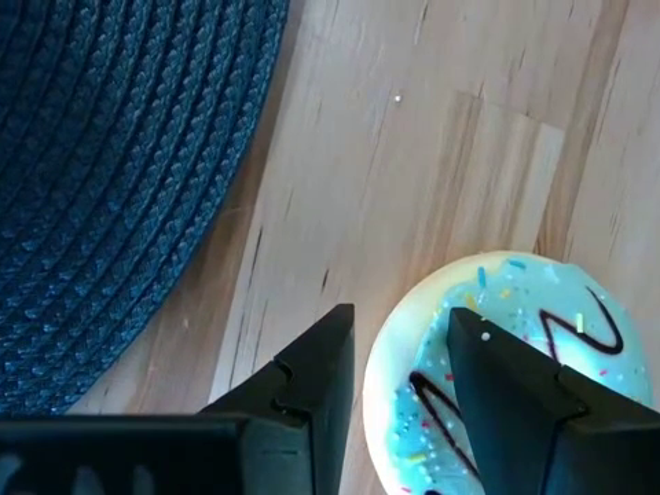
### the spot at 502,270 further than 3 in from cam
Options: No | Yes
Yes

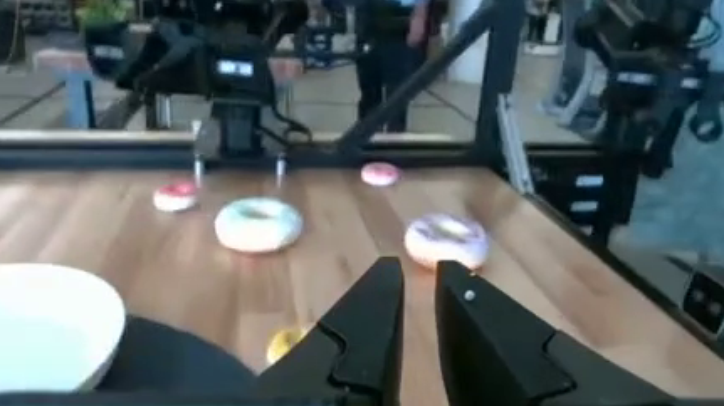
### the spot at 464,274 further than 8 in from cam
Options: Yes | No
No

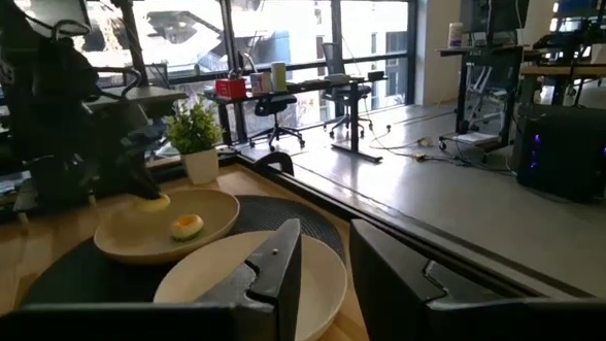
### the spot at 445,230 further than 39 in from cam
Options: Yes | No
Yes

